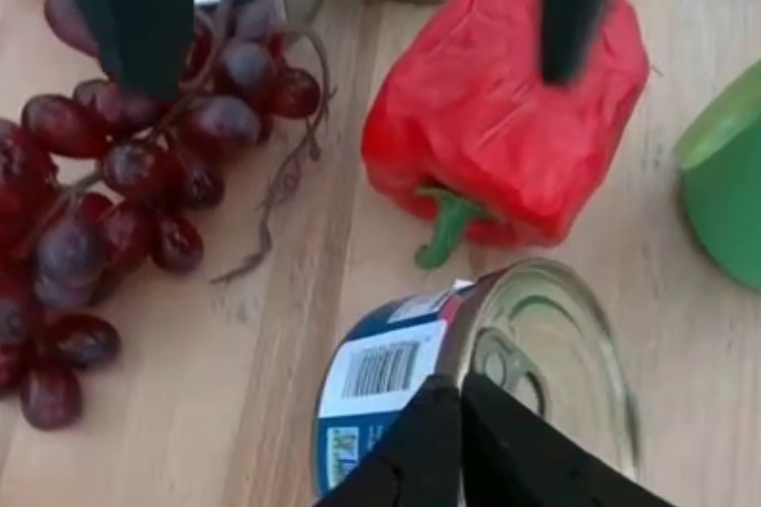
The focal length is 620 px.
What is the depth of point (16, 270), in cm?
16.8
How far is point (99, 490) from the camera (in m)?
0.18
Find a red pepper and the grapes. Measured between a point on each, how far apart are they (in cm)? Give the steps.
Red pepper: at (505, 105), depth ≈ 14.9 cm
Grapes: at (88, 217), depth ≈ 16.6 cm
Difference in the image plane ≈ 11.3 cm
Depth difference = 16.6 − 14.9 = 1.7 cm
Distance = √(difference in the image plane² + depth difference²) = √(11.3² + 1.7²) = 11.4 cm
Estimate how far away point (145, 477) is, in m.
0.18
